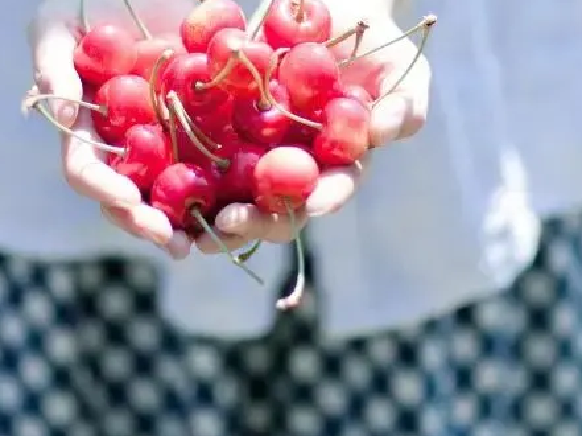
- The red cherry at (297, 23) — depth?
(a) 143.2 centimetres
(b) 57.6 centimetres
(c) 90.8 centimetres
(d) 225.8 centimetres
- (c)
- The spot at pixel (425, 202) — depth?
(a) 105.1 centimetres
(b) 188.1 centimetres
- (a)
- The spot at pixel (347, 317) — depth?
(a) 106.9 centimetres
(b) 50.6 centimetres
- (a)
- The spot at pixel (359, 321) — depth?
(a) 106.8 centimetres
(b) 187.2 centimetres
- (a)
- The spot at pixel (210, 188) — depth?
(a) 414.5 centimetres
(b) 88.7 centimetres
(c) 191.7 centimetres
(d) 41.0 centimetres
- (b)
